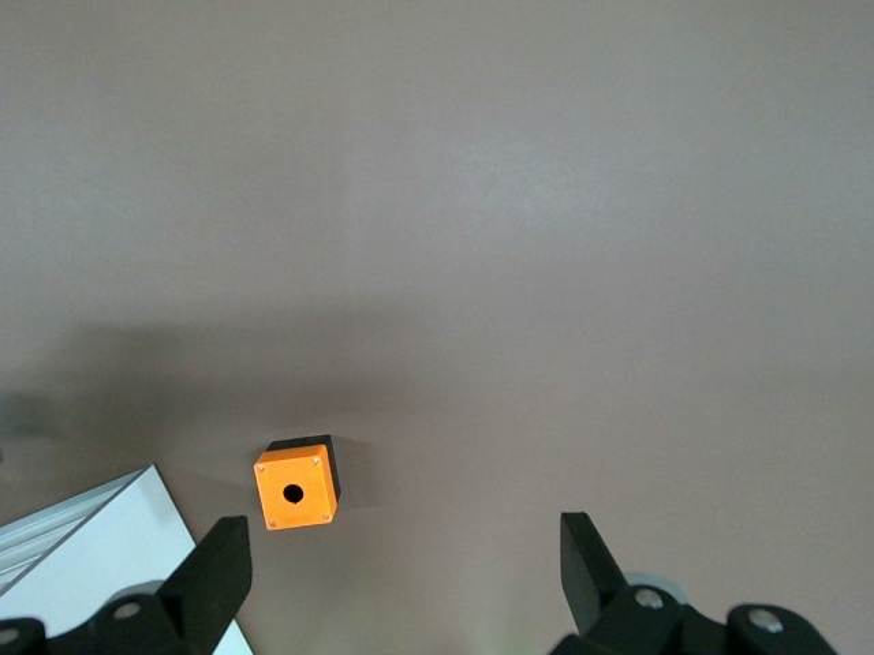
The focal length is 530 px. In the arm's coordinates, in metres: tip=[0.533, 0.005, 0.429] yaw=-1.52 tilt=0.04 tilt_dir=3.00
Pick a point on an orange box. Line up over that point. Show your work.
Orange box: at (295, 471)
Where the gripper would land: (430, 320)
Offset right in the picture ≈ -0.145 m
Offset up in the picture ≈ -0.151 m
Picture right, in the arm's axes = (cos(yaw), sin(yaw)) = (cos(-1.52), sin(-1.52)) = (0.051, -0.999)
Picture up, in the arm's axes = (-sin(yaw), cos(yaw)) = (0.999, 0.051)
Move = offset right × picture right + offset up × picture up = -0.145 × (0.051, -0.999) + (-0.151) × (0.999, 0.051) = (-0.158, 0.137) m
New position = tip + move = (0.533, 0.005) + (-0.158, 0.137) = (0.375, 0.142) m
Distance to move = √((-0.158)² + 0.137²) = 0.209 m
Lined up before the move (within 0.02 m)? 0.209 ≥ 0.02, so no
